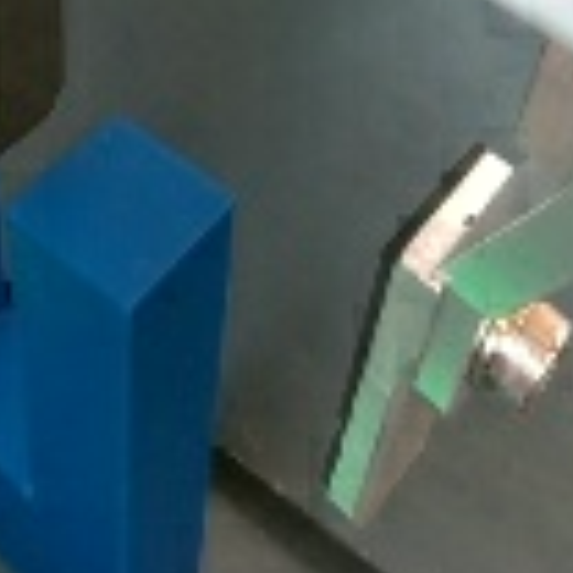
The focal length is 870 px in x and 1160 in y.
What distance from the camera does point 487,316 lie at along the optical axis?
0.363 feet

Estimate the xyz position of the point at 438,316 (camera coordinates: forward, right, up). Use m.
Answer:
(0.115, 0.019, -0.003)

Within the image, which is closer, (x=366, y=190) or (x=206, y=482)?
(x=206, y=482)

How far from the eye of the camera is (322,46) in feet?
0.824

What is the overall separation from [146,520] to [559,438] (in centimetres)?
10.4

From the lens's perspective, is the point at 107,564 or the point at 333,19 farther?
the point at 333,19

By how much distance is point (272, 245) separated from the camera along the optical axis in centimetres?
24.8

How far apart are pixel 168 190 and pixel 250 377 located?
0.299 ft

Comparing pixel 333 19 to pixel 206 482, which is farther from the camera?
pixel 333 19

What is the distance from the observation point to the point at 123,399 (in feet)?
0.503

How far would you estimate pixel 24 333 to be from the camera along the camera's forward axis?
164mm

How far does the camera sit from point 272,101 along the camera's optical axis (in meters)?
0.253

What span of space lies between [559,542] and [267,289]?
8.9 cm

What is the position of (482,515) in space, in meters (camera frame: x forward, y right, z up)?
(0.225, 0.048, -0.043)

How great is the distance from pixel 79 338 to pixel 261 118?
11.2cm

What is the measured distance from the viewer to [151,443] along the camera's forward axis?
167 mm

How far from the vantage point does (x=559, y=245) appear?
4.02 inches

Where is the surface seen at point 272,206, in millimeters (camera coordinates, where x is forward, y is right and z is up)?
(249, -5, 16)

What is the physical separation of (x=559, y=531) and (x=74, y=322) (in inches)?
5.10

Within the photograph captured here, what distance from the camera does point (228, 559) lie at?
0.235 metres

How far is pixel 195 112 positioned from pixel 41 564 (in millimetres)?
110
